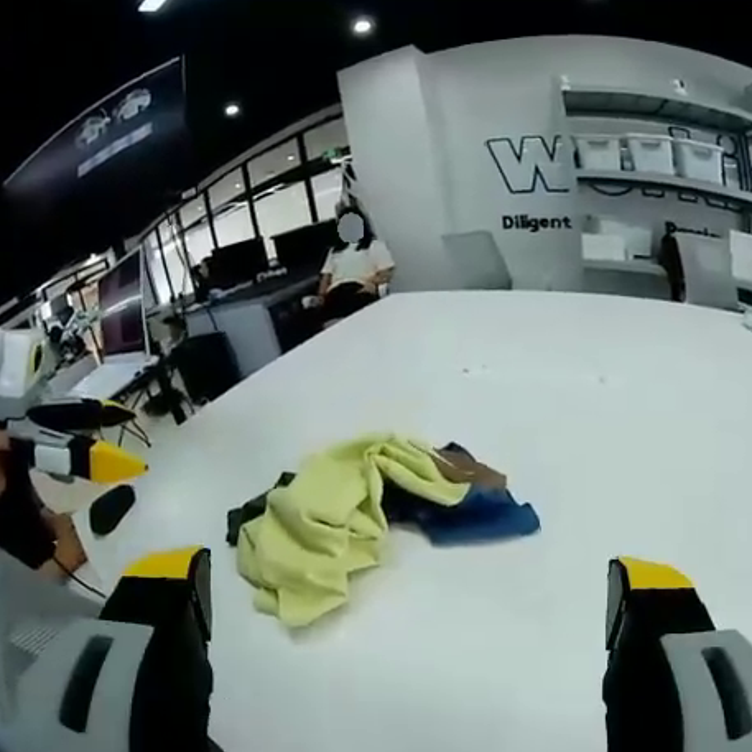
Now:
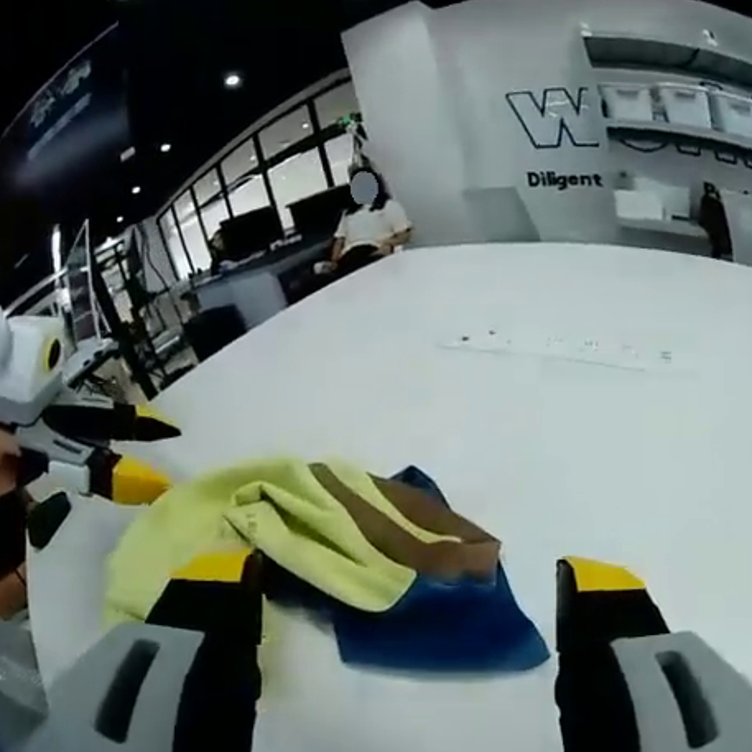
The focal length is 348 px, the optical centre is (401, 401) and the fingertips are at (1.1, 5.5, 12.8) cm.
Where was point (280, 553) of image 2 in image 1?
[400, 479]
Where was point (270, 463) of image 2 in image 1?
[380, 435]
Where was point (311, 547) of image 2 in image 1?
[413, 476]
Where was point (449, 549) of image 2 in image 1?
[481, 476]
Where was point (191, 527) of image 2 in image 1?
[336, 474]
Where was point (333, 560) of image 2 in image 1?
[424, 482]
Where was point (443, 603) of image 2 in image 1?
[483, 502]
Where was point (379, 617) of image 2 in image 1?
[452, 511]
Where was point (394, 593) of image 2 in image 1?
[461, 493]
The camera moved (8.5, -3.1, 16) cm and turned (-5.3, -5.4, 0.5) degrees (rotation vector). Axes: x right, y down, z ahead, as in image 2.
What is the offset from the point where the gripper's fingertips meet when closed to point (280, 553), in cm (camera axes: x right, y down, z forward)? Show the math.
Match in image 1: (400, 479)
Lens distortion: too large to triangulate
Estimated depth ≈ 14.4 cm
Right of the camera ≈ -5.6 cm
Down from the camera ≈ 7.1 cm
From the fingertips = (right, down, depth) - fingertips = (-5.6, 7.1, 14.4) - (1.1, 5.5, 12.8) = (-6.7, 1.6, 1.6) cm
Would the fingertips close on that exact spot? no
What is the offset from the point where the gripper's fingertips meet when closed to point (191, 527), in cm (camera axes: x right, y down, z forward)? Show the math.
Match in image 1: (336, 474)
Lens distortion: too large to triangulate
Estimated depth ≈ 15.1 cm
Right of the camera ≈ -11.1 cm
Down from the camera ≈ 6.7 cm
From the fingertips = (right, down, depth) - fingertips = (-11.1, 6.7, 15.1) - (1.1, 5.5, 12.8) = (-12.2, 1.2, 2.3) cm
Would the fingertips close on that exact spot? no
